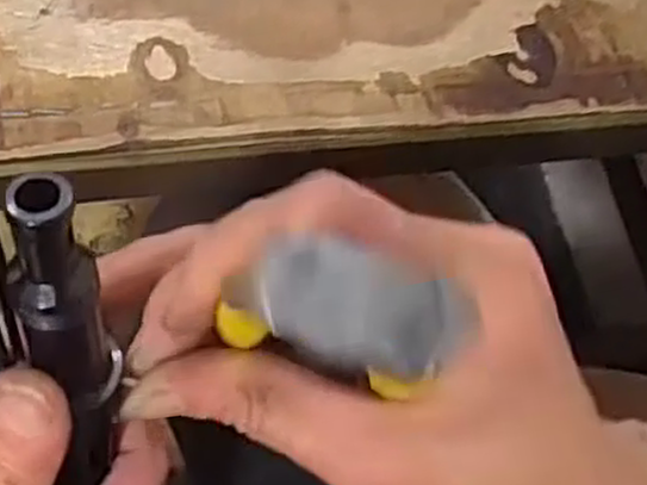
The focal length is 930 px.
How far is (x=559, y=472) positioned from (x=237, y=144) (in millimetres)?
215

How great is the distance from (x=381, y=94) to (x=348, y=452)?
237 mm

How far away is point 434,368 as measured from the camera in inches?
7.91

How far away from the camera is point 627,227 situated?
3.488ft

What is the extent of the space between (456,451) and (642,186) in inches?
35.47

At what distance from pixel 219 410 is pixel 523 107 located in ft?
0.877

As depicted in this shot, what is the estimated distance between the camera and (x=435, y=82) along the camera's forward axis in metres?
0.431

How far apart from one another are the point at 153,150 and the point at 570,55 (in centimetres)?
19.6

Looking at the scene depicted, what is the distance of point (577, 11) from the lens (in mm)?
463

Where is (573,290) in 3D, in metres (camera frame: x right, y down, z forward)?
(0.282, 0.054, 1.171)

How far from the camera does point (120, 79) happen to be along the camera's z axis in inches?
15.60

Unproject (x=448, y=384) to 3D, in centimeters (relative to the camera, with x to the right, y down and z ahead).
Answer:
(2.4, 2.9, 20.3)

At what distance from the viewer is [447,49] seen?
1.437 ft

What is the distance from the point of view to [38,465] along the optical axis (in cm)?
19.6

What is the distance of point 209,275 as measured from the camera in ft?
0.639

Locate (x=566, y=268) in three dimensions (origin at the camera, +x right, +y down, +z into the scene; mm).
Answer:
(280, 30, 1192)

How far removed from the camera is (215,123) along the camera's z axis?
0.400 metres
